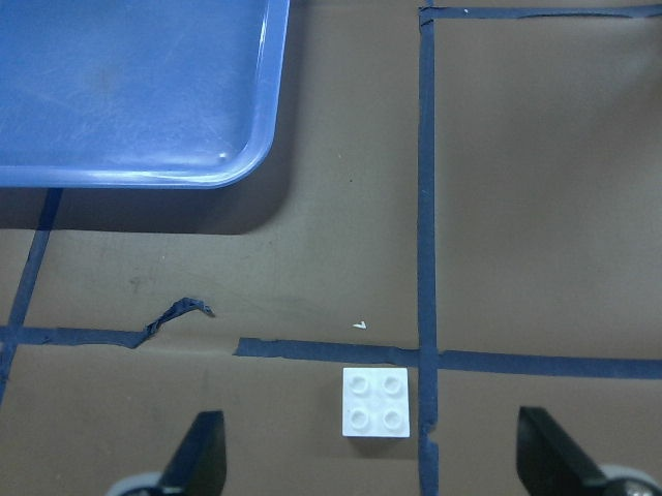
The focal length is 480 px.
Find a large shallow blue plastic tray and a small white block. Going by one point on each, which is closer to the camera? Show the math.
Large shallow blue plastic tray: at (127, 93), depth ≈ 33.5 cm
Small white block: at (375, 393), depth ≈ 23.1 cm
Comparison: 23.1 < 33.5
Closer: small white block
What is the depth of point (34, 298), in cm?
28.5
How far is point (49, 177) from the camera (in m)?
0.278
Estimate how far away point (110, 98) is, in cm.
33.4
